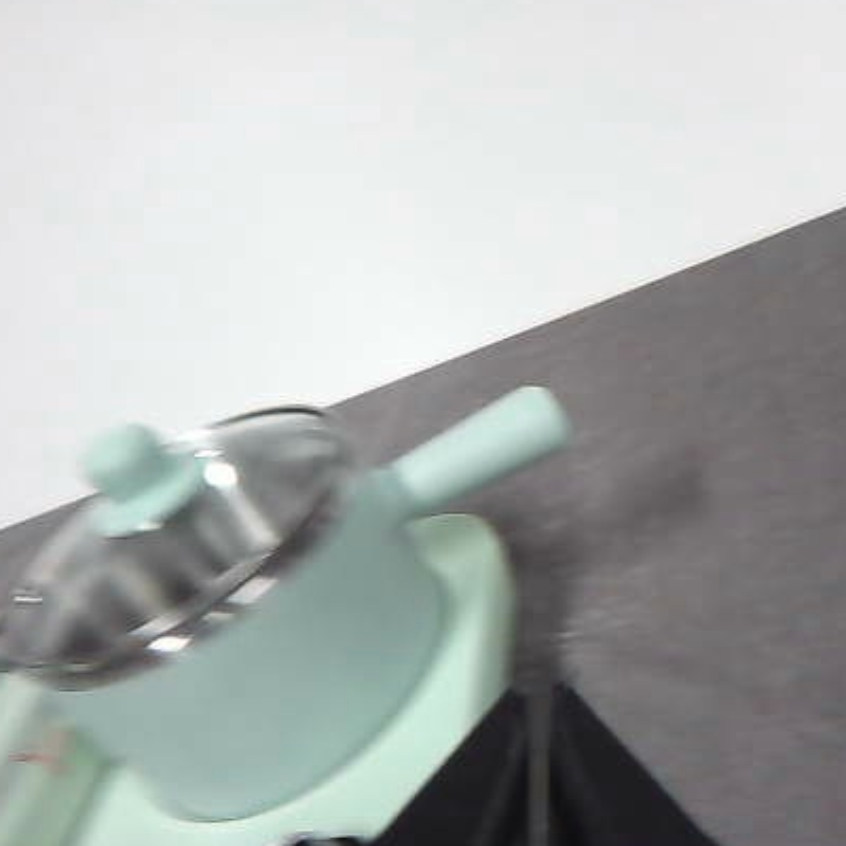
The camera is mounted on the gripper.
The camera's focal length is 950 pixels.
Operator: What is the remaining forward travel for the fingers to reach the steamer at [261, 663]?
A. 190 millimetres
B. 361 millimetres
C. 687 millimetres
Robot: A.
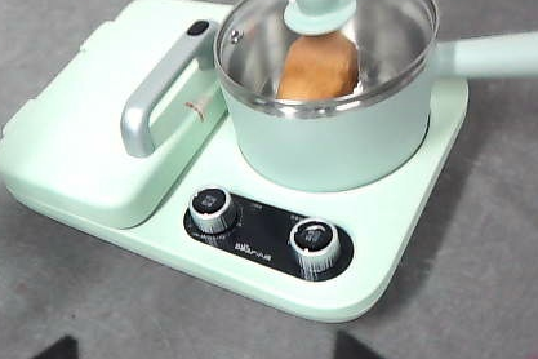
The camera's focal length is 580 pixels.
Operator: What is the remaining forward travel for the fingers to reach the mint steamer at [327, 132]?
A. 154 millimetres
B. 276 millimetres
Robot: B.
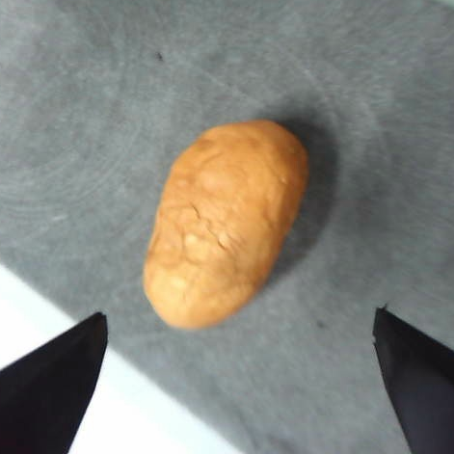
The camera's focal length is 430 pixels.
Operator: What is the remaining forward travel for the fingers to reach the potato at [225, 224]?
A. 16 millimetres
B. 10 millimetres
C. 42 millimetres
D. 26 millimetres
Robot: C.
